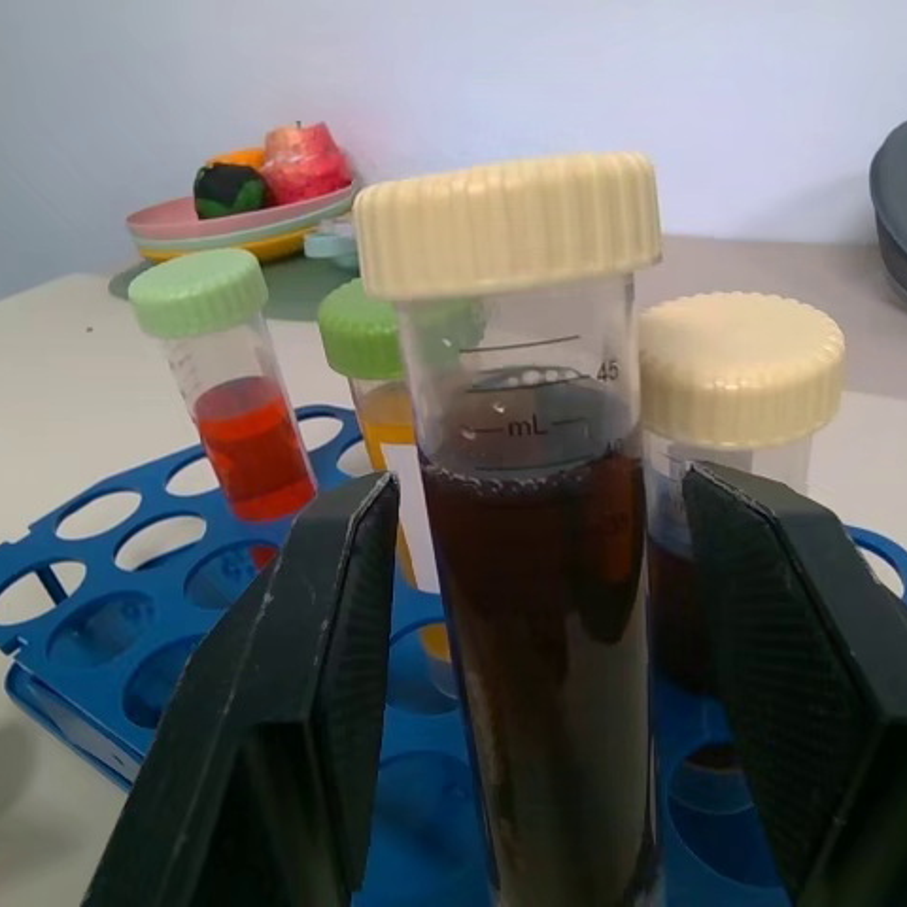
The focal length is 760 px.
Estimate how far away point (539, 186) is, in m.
0.071
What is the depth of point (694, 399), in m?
0.113
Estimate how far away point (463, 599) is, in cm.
9.1
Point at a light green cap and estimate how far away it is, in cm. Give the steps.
Position in the image: (197, 293)
Endpoints: (135, 310), (263, 278)
Apparent size = √((263 - 135)² + (310 - 278)²) = 132 px
Real size ≈ 3.4 cm
Depth = focal length × real size / apparent size = 760 × 3.4 / 132 = 19.6 cm
